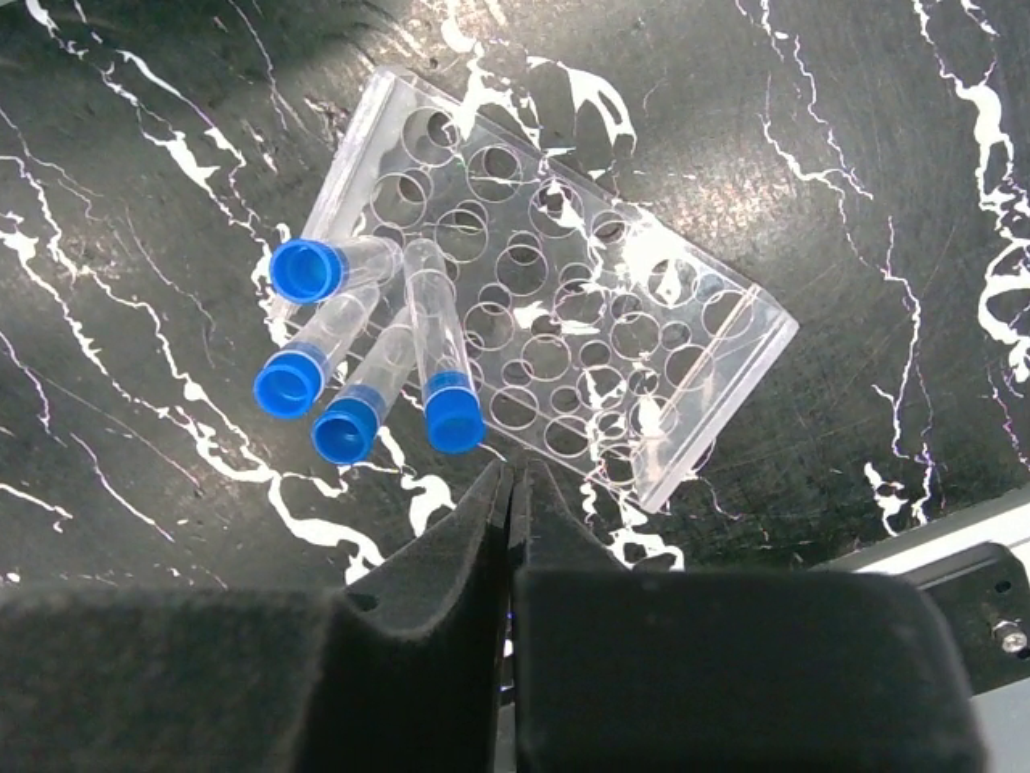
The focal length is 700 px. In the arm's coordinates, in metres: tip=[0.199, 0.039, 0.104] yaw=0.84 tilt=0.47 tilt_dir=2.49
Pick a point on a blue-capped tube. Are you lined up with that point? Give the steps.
Blue-capped tube: at (298, 369)
Spot straight below the gripper: (531, 336)
Gap right in the image: about -0.046 m
Gap up in the image: about 0.020 m (as if seen from straight overhead; perspective puts the point's pixel below the landing spot)
Image right, in the arm's axes = (cos(yaw), sin(yaw)) = (cos(0.84), sin(0.84)) = (0.667, 0.745)
Image up, in the arm's axes = (-sin(yaw), cos(yaw)) = (-0.745, 0.667)
Move = gap right * image right + gap up * image up = -0.046 * (0.667, 0.745) + 0.020 * (-0.745, 0.667) = (-0.046, -0.021) m
Goal = tip + move = (0.199, 0.039) + (-0.046, -0.021) = (0.153, 0.018) m
Length of the move = sqrt((-0.046)^2 + (-0.021)^2) = 0.051 m
Lined up (within 0.02 m)? 0.051 >= 0.02, so no
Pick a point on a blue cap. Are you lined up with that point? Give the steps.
Blue cap: at (308, 266)
Spot straight below the gripper: (531, 336)
Gap right in the image: about -0.041 m
Gap up in the image: about 0.043 m
Image right, in the arm's axes = (cos(yaw), sin(yaw)) = (cos(0.84), sin(0.84)) = (0.667, 0.745)
Image up, in the arm's axes = (-sin(yaw), cos(yaw)) = (-0.745, 0.667)
Move = gap right * image right + gap up * image up = -0.041 * (0.667, 0.745) + 0.043 * (-0.745, 0.667) = (-0.059, -0.002) m
Goal = tip + move = (0.199, 0.039) + (-0.059, -0.002) = (0.140, 0.037) m
Length of the move = sqrt((-0.059)^2 + (-0.002)^2) = 0.059 m
Lined up (within 0.02 m)? 0.059 >= 0.02, so no
